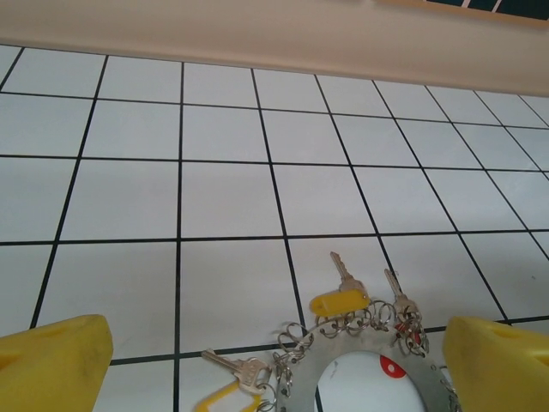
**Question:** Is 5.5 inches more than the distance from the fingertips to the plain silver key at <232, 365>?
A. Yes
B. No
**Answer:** B.

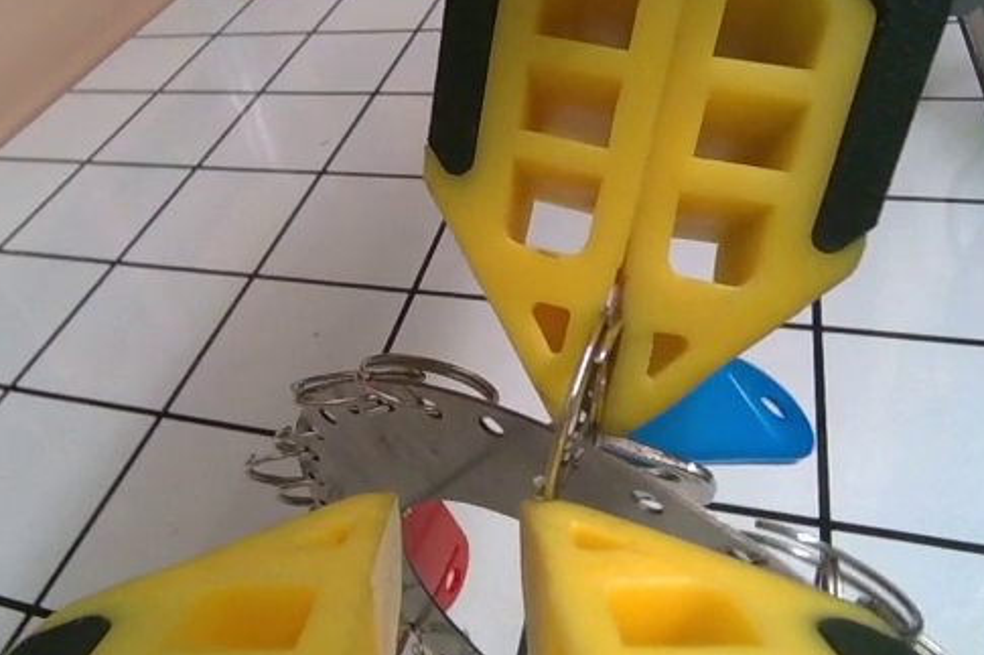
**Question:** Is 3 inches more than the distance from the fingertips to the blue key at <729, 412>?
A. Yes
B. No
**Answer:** A.

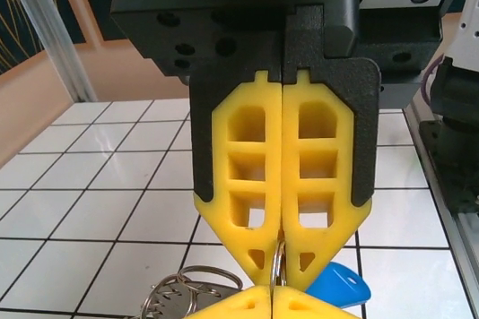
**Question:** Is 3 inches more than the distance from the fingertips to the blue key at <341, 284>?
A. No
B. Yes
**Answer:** B.

